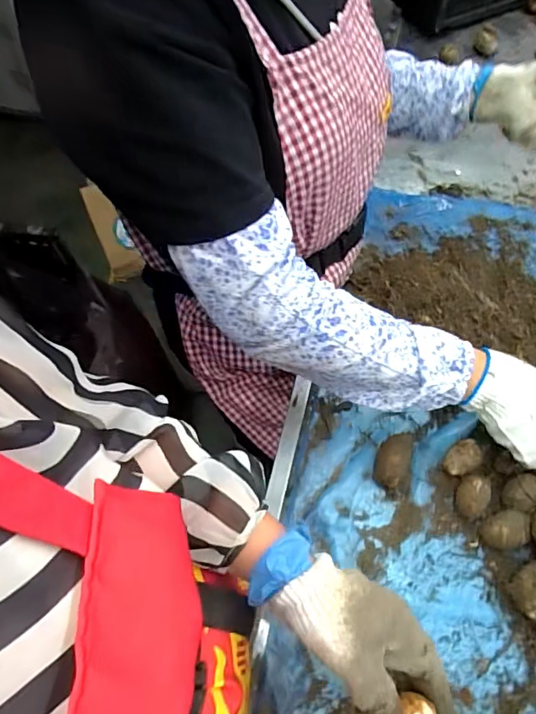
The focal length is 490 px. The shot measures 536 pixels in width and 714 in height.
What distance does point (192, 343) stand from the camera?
24.09 inches

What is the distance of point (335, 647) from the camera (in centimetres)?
31.0

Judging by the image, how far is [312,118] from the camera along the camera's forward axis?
0.424m

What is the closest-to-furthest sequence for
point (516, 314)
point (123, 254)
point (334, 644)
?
point (334, 644) < point (516, 314) < point (123, 254)

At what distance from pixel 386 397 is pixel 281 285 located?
0.512 feet

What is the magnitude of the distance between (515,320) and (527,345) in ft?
0.127

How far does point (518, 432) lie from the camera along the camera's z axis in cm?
44.2

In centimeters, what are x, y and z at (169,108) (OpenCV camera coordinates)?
(-6.2, -16.4, 34.6)

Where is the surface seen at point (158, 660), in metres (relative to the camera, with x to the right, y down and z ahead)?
(-0.053, 0.153, 0.244)

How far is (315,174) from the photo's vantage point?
0.449 m

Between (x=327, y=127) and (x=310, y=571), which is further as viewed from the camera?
(x=327, y=127)

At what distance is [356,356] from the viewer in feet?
1.403

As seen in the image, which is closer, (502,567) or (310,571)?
(310,571)

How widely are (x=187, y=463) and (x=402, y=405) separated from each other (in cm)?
20.9

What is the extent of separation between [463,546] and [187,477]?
309 millimetres

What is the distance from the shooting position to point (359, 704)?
0.307m

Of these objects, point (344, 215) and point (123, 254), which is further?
point (123, 254)

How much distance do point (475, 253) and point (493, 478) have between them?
0.344m

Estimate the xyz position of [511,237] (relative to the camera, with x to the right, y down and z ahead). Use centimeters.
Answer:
(36.8, -17.8, 70.0)

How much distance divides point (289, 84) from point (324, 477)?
38.1 centimetres

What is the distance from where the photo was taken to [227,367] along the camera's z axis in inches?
24.72

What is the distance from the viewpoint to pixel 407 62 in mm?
656

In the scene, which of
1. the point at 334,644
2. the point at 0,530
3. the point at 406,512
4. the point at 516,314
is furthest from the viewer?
the point at 516,314
